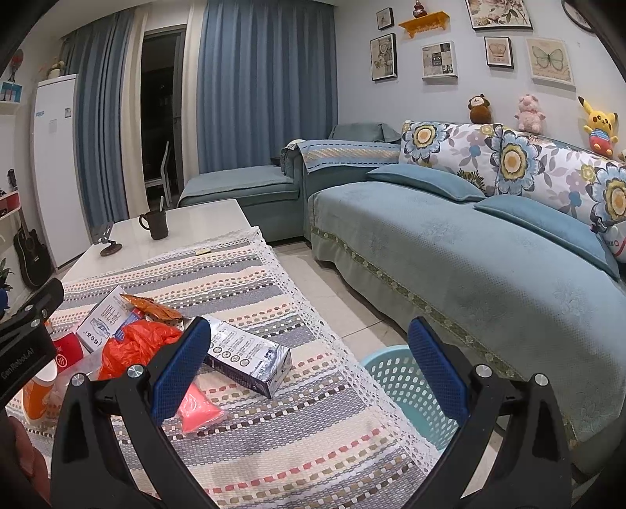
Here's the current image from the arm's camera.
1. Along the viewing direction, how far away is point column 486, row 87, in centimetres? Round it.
Somewhere near 90 cm.
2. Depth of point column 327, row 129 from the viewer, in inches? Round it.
95 in, roughly.
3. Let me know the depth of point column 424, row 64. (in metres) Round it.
1.19 m, roughly.
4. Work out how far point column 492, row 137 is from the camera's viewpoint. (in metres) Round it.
It's 0.82 m away.
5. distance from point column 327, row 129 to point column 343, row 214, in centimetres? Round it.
roughly 185 cm
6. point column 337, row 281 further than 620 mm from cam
yes
